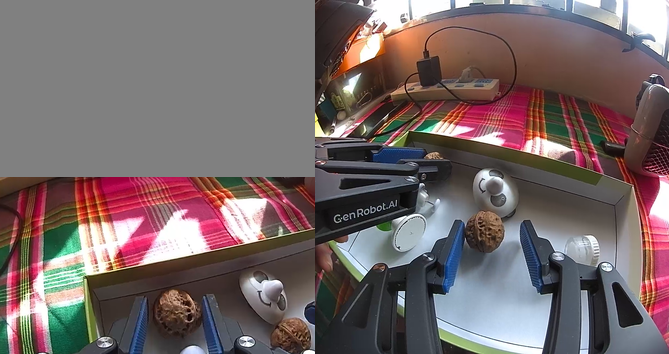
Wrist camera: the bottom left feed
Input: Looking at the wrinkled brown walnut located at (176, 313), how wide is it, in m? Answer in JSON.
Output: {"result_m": 0.028}
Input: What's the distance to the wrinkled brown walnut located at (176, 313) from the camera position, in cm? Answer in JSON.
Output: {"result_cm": 11.3}
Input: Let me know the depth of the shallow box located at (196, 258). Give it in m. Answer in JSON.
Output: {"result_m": 0.129}
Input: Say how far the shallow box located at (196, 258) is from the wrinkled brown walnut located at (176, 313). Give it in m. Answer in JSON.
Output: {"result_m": 0.035}
